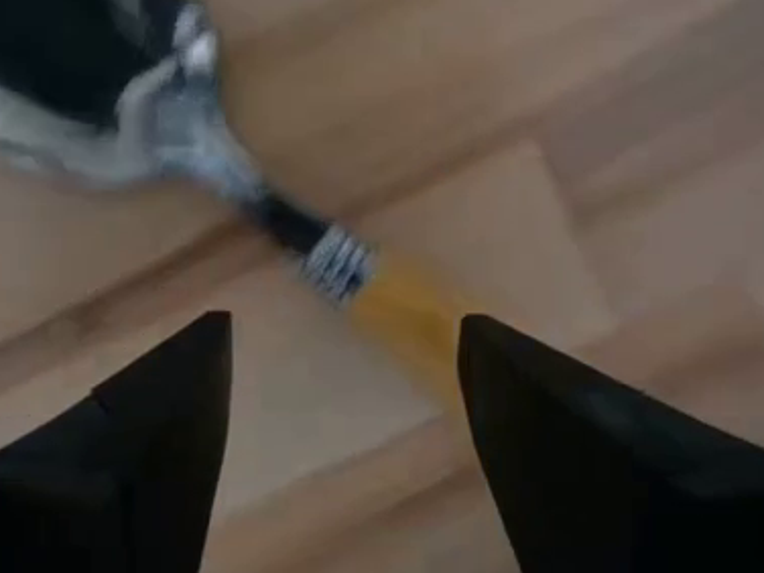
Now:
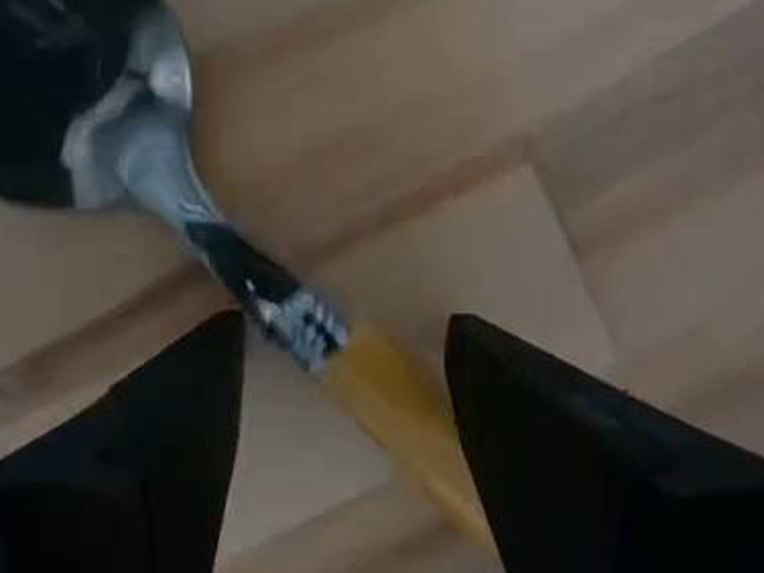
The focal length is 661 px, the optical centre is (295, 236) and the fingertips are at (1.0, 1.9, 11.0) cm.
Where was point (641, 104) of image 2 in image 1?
[638, 88]
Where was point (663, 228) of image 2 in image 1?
[657, 204]
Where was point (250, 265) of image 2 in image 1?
[285, 221]
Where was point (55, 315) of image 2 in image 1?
[105, 267]
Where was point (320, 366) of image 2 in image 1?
[348, 304]
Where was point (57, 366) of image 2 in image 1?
[105, 313]
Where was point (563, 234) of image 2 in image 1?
[564, 209]
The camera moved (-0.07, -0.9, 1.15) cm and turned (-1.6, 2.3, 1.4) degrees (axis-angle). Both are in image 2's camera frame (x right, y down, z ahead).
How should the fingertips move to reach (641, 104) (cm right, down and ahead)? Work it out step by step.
In image 1: (638, 88)
Lens distortion: small
Without the rotation = (638, 88) rotated by (1.6, -2.3, -1.4) degrees = (603, 64)
Parallax in y = 64 - 104 = -40 px
Pixels from centre = 64 - 236 = -172 px
Depth = (focal length × move down - pixels from centre × move ahead) / parallax = (661 × (-0.9) - (-172) × 1.15) / (-40) = (-594.9 - (-197.8)) / (-40) = -397.1 / (-40) = 9.9 cm
Right of the camera = (x - centre x) × depth / focal length = (641 - 295) × 9.9 / 661 = 5.2 cm
Down from the camera = (y - centre y) × depth / focal length = (104 - 236) × 9.9 / 661 = -2.0 cm
From the fingertips = (right, down, depth) - fingertips = (5.2, -2.0, 9.9) - (1.0, 1.9, 11.0) = (4.2, -3.9, -1.1) cm
If I closed now, would that point be between the fingertips? no
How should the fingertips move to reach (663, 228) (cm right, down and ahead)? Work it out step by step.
In image 1: (657, 204)
Lens distortion: small
Without the rotation = (657, 204) rotated by (1.6, -2.3, -1.4) degrees = (623, 178)
Parallax in y = 178 - 228 = -50 px
Pixels from centre = 178 - 236 = -58 px
Depth = (focal length × move down - pixels from centre × move ahead) / parallax = (661 × (-0.9) - (-58) × 1.15) / (-50) = (-594.9 - (-66.7)) / (-50) = -528.2 / (-50) = 10.6 cm
Right of the camera = (x - centre x) × depth / focal length = (663 - 295) × 10.6 / 661 = 5.9 cm
Down from the camera = (y - centre y) × depth / focal length = (228 - 236) × 10.6 / 661 = -0.1 cm
From the fingertips = (right, down, depth) - fingertips = (5.9, -0.1, 10.6) - (1.0, 1.9, 11.0) = (4.9, -2.0, -0.4) cm
If I closed now, would that point be between the fingertips? no
